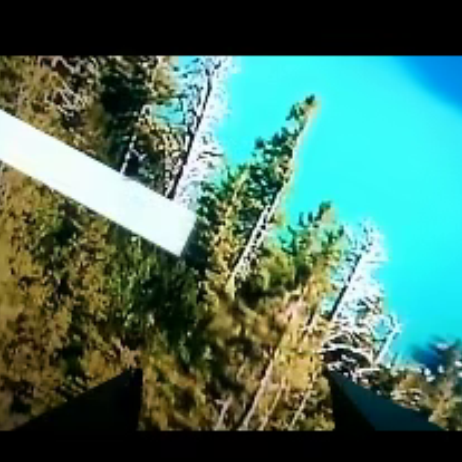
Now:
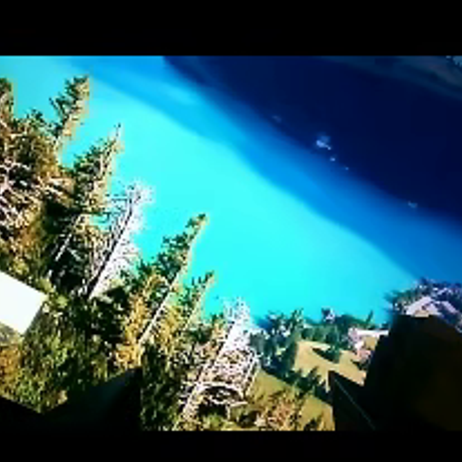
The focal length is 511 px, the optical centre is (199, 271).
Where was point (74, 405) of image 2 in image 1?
on the gripper
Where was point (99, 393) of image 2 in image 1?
on the gripper
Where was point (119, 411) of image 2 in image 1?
on the gripper
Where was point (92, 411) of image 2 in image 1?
on the gripper
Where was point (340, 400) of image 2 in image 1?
on the gripper
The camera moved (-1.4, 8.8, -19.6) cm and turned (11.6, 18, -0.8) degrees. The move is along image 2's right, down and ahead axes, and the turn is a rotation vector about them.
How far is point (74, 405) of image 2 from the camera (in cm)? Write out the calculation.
Same point in image 1: it moves with the camera, so can't triangulate
Estimated depth ≈ 15.4 cm
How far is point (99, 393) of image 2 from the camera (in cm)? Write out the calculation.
Same point in image 1: it moves with the camera, so can't triangulate
Estimated depth ≈ 16.4 cm
